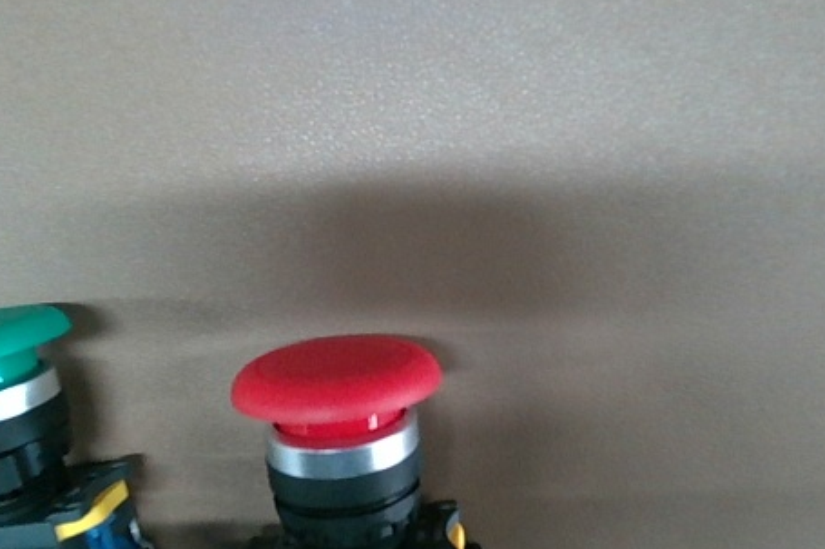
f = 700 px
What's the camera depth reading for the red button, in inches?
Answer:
4.8
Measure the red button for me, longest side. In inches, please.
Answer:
1.5
